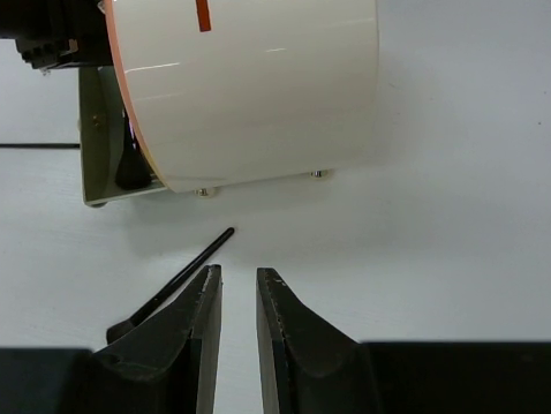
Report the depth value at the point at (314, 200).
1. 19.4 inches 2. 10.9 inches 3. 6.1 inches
1
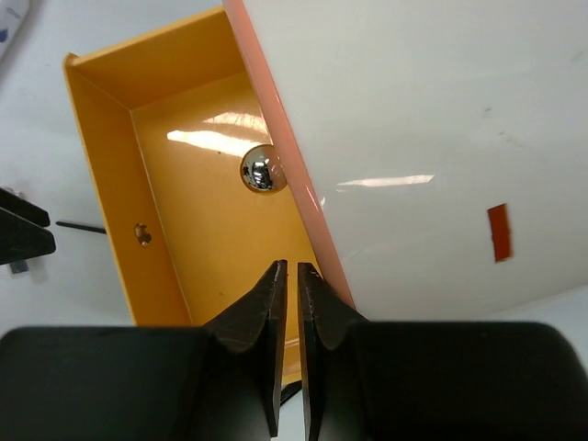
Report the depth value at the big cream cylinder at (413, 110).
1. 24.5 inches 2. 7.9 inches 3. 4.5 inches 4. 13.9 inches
3
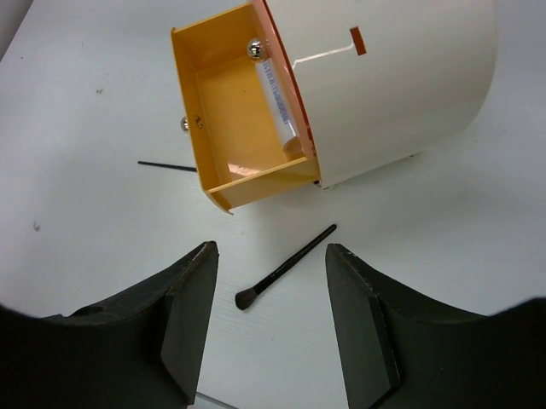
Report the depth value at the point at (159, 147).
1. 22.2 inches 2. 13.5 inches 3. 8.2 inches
1
